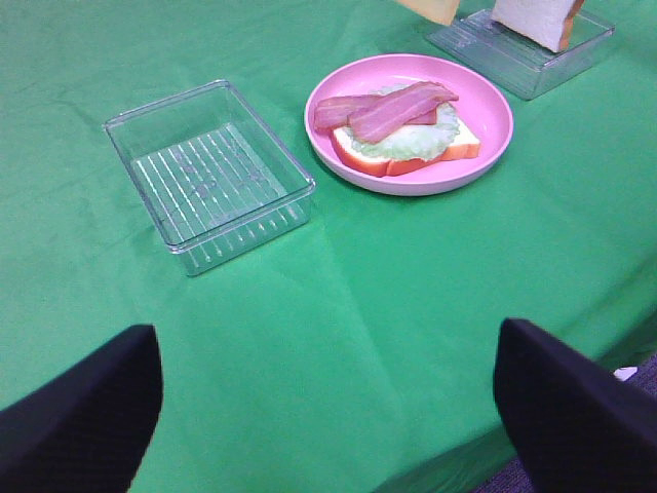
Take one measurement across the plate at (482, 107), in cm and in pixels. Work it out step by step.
True size ≈ 20.7 cm
Edges: (305, 124), (512, 124)
Size in pixels = 512 - 305 = 207 px
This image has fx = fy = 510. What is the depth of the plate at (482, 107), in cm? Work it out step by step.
Distance from the camera = focal length * true size / size in pixels = 510 * 20.7 / 207 = 51.0 cm
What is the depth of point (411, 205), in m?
0.479
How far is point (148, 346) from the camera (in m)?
0.111
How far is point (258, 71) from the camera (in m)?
0.632
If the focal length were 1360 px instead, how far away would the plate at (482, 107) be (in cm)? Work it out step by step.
Distance from the camera = focal length * true size / size in pixels = 1360 * 20.7 / 207 = 136.0 cm
